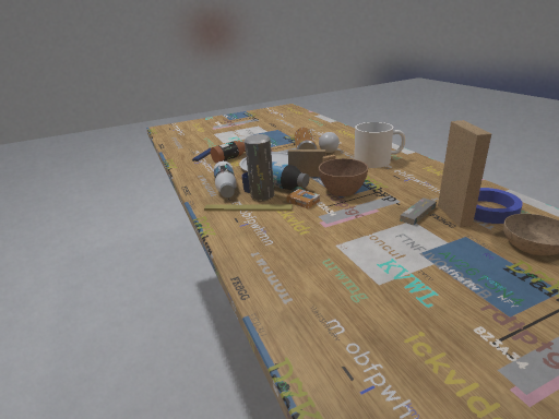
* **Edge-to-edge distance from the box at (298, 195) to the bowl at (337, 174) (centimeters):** 2.7 centimetres
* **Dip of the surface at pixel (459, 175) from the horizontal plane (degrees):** 90 deg
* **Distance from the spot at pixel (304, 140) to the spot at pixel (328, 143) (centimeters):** 6.9 centimetres
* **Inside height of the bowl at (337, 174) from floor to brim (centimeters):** 5.1 centimetres
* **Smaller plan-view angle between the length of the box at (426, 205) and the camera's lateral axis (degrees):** 45 deg
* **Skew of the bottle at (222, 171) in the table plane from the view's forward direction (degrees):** 10 deg
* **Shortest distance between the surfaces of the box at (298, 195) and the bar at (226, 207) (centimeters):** 0.9 centimetres
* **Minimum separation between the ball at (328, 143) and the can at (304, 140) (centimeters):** 1.1 centimetres
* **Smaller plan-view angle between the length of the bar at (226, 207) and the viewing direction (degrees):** 81 deg
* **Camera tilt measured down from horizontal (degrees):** 28 deg
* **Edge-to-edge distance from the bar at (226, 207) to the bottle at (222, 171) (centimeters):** 2.3 centimetres
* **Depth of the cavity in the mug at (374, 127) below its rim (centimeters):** 8.4 centimetres
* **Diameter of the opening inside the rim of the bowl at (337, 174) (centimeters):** 9.9 centimetres
